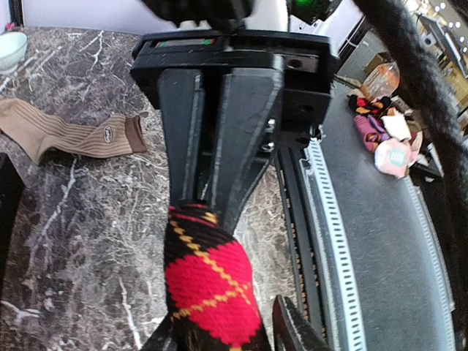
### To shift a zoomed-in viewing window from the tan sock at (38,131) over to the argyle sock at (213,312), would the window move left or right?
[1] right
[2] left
[1] right

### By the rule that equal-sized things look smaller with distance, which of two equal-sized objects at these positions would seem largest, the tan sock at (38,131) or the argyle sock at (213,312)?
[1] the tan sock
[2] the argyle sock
[2] the argyle sock

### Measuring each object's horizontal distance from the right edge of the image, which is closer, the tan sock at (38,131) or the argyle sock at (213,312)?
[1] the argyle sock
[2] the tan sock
[1] the argyle sock

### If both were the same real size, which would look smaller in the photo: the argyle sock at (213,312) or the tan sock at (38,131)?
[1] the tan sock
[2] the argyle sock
[1] the tan sock

